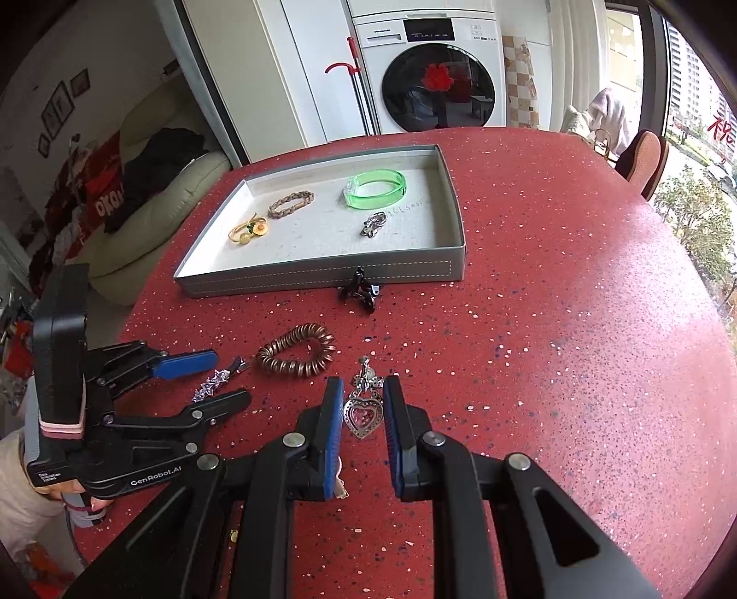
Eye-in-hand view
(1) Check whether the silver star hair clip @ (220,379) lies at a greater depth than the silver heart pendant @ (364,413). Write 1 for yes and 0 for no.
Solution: 1
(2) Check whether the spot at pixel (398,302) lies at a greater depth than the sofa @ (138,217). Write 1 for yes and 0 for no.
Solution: 0
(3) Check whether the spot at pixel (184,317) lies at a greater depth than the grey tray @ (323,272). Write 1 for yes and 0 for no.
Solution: 1
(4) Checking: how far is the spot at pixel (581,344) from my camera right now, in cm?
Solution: 16.0 cm
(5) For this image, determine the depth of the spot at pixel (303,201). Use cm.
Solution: 33.1 cm
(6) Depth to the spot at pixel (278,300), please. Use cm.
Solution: 24.9 cm
